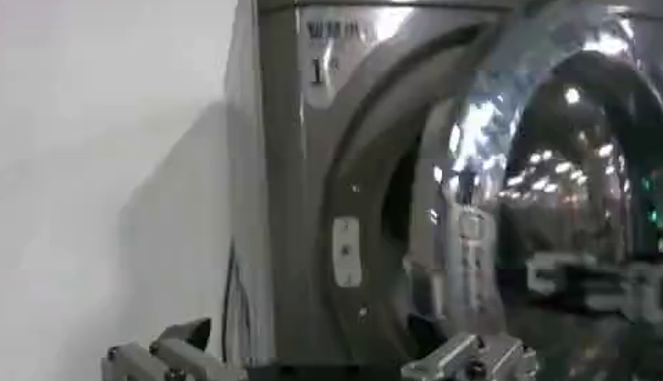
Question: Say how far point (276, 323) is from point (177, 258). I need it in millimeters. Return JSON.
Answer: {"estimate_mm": 596}

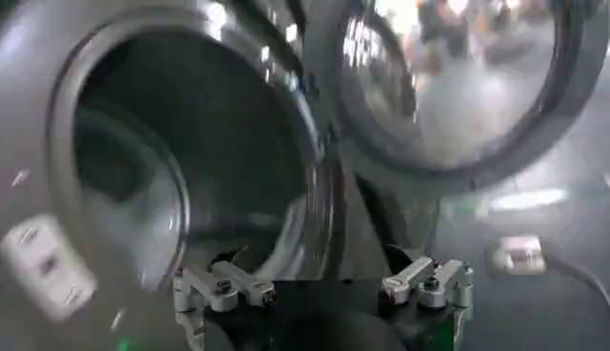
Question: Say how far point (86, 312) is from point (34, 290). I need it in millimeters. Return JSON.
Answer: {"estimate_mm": 42}

